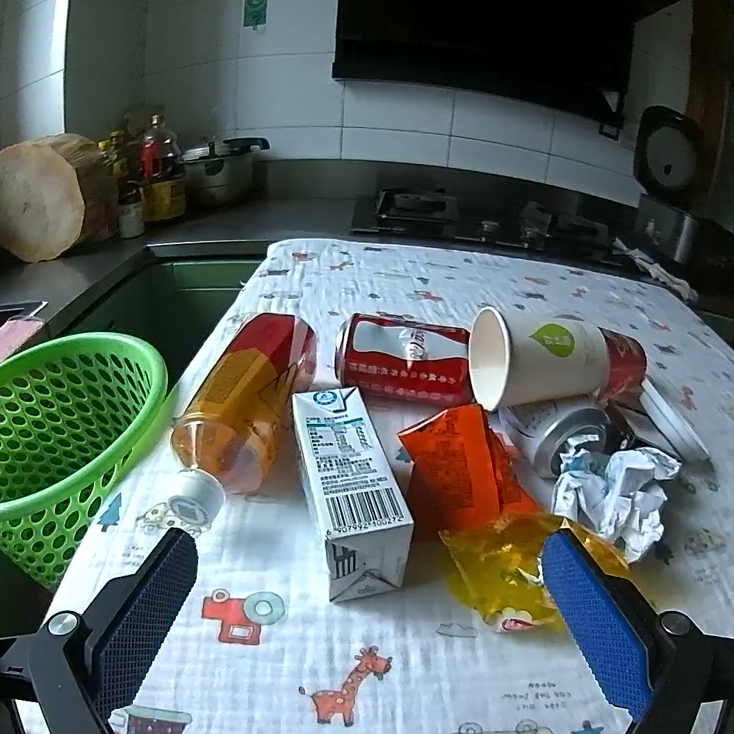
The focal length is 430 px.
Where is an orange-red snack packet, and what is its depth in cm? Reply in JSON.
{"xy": [461, 470], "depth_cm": 25.2}
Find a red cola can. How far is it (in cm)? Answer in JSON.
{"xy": [402, 366], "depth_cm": 32.2}
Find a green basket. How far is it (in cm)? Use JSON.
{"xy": [47, 436], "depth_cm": 42.1}
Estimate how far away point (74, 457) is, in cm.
45.9
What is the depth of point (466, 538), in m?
0.20
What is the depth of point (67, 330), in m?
0.56
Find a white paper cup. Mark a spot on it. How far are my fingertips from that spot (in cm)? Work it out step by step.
Where the fingertips would meet: at (369, 523), depth ≈ 13.1 cm
White paper cup: at (534, 366), depth ≈ 24.9 cm
Forward = object depth − fingertip depth = 24.9 − 13.1 = 11.8 cm
Right of the fingertips ≈ 10.0 cm
Down from the fingertips ≈ -6.2 cm
Distance = √(forward² + right² + down²) = √(11.8² + 10.0² + (-6.2)²) = 16.7 cm
